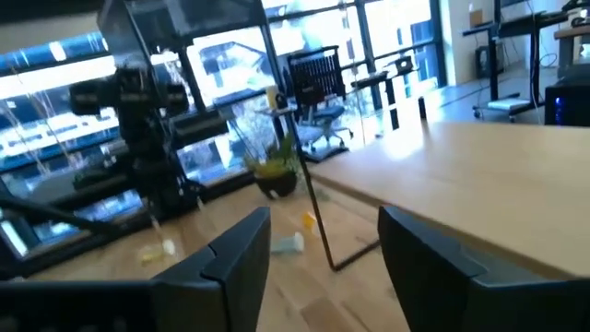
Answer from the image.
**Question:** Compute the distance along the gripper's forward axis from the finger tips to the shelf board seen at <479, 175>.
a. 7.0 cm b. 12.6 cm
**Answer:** b.

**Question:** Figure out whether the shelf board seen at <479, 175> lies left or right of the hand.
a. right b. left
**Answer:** a.

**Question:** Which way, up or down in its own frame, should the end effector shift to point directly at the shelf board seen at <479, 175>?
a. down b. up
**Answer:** a.

